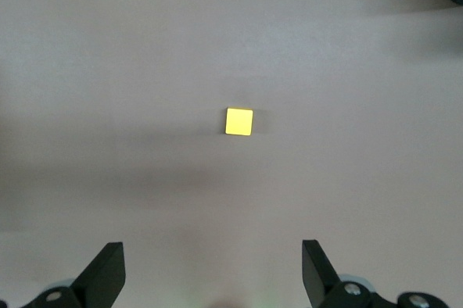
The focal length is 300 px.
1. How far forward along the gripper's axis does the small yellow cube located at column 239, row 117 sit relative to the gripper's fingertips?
Depth-wise, along the approach, the small yellow cube located at column 239, row 117 lies in front of the fingers by 42.7 cm.
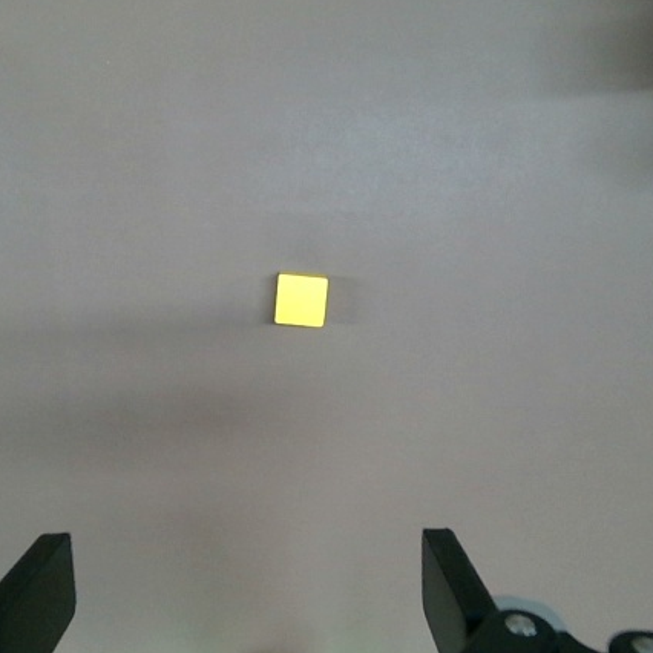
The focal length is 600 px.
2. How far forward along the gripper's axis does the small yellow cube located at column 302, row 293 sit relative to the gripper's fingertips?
Depth-wise, along the approach, the small yellow cube located at column 302, row 293 lies in front of the fingers by 43.1 cm.
